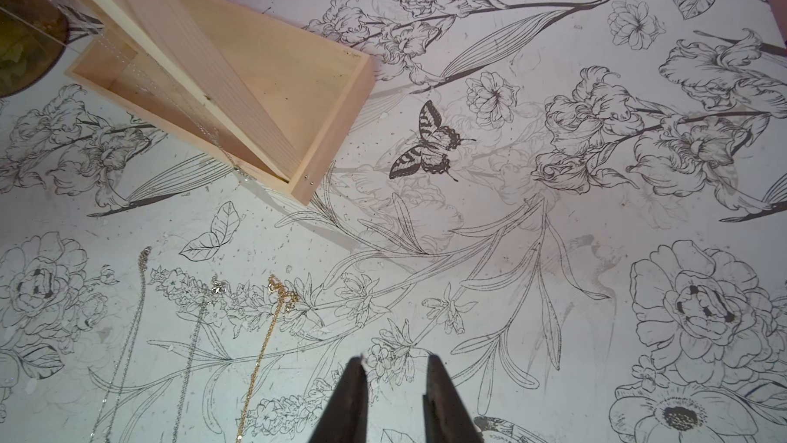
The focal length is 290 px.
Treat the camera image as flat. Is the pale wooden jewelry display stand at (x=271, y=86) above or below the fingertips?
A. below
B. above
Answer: B
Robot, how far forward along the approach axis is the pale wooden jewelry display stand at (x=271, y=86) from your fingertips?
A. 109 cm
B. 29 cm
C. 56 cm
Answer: B
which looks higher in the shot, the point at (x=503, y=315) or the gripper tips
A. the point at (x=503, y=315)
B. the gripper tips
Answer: A
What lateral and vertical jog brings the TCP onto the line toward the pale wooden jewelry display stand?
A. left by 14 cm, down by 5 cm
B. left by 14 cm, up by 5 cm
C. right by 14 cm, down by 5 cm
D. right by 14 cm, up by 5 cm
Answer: B
